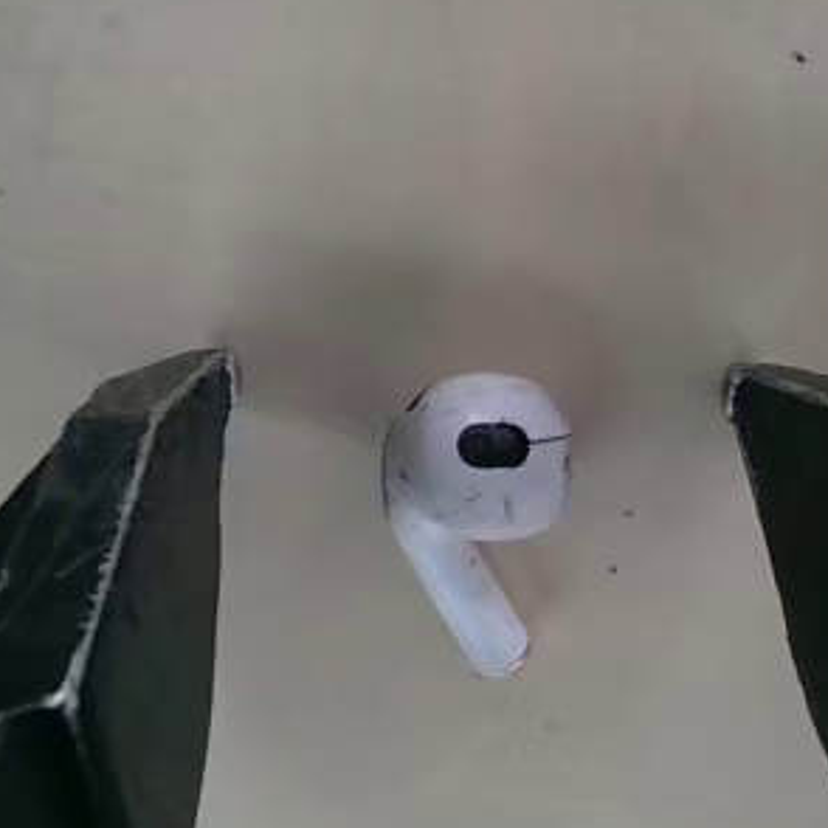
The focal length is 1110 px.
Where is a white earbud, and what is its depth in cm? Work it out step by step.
Pixel: (480, 446)
Opposite edges: (475, 375), (475, 671)
Apparent span = 671 - 375 = 296 px
True span ≈ 2.8 cm
Depth = focal length * true span / apparent span = 1110 * 2.8 / 296 = 10.5 cm
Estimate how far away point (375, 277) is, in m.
0.100
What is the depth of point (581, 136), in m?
0.097
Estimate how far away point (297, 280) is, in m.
0.100
